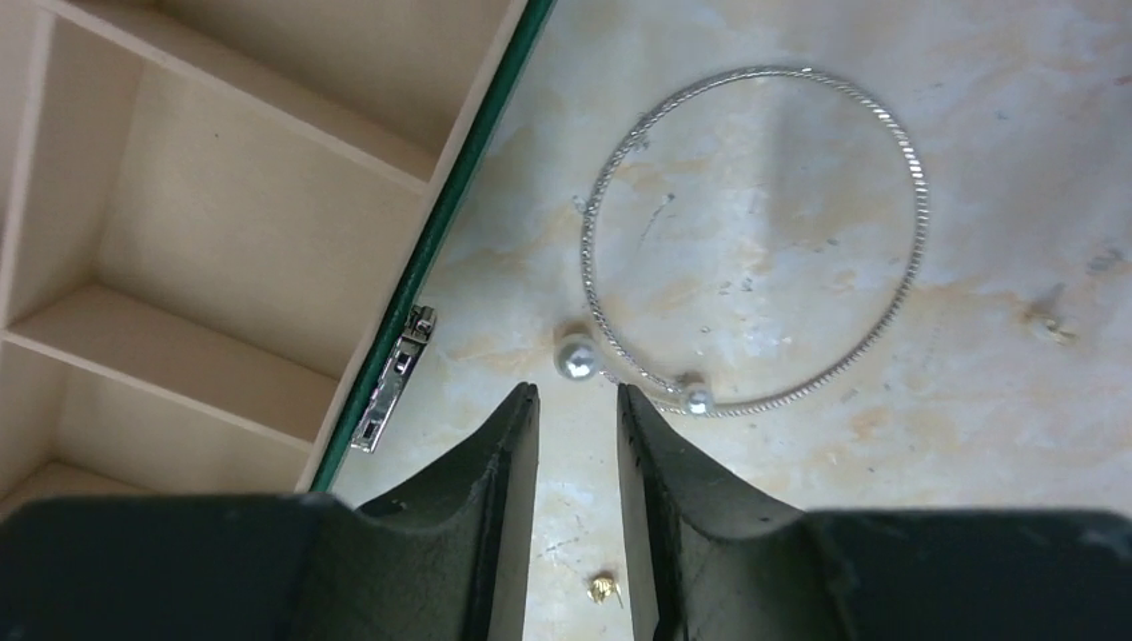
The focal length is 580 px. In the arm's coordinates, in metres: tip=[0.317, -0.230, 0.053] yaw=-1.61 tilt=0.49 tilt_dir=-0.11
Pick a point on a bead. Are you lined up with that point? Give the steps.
Bead: at (576, 350)
Where the gripper would land: (571, 340)
Offset right in the image ≈ 0.001 m
Offset up in the image ≈ -0.004 m
Image right, in the arm's axes = (cos(yaw), sin(yaw)) = (cos(-1.61), sin(-1.61)) = (-0.039, -0.999)
Image up, in the arm's axes = (-sin(yaw), cos(yaw)) = (0.999, -0.039)
Move = offset right × image right + offset up × image up = 0.001 × (-0.039, -0.999) + (-0.004) × (0.999, -0.039) = (-0.004, -0.001) m
Target = tip + move = (0.317, -0.230) + (-0.004, -0.001) = (0.313, -0.231) m
Distance to move = √((-0.004)² + (-0.001)²) = 0.004 m
Lined up (within 0.02 m)? 0.004 < 0.02, so yes
